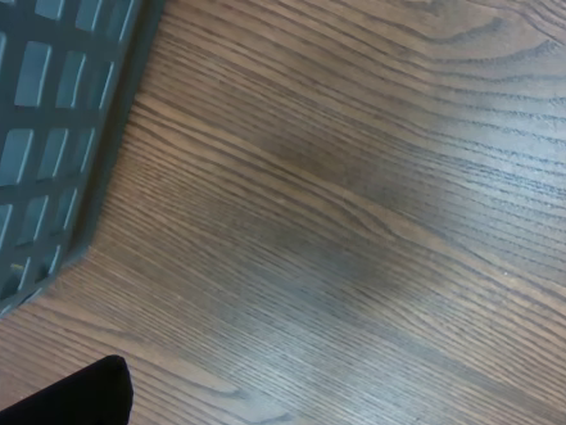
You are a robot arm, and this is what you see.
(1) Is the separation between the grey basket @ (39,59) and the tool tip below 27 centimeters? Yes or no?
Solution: yes
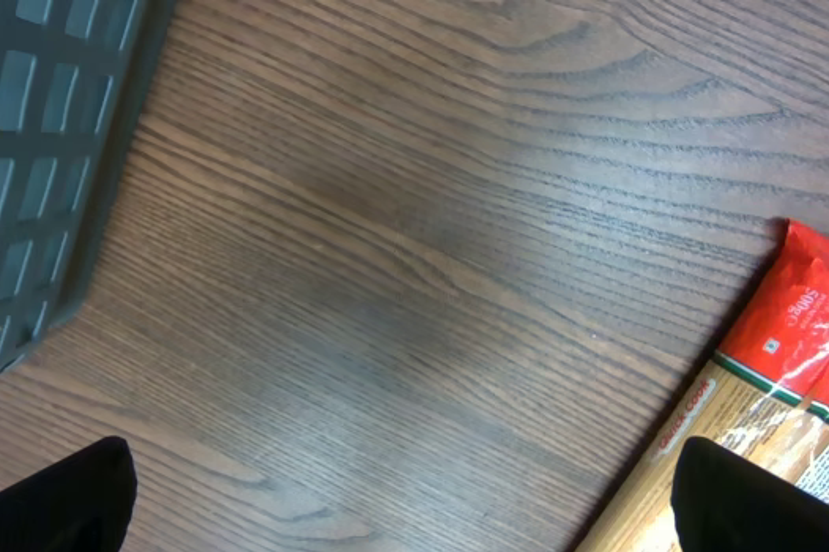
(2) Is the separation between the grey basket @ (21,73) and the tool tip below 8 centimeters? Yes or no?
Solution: no
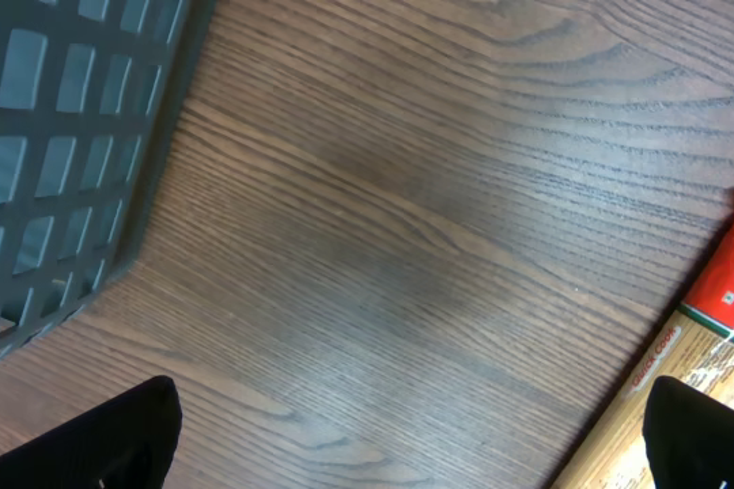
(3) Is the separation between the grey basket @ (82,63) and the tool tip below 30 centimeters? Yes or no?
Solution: yes
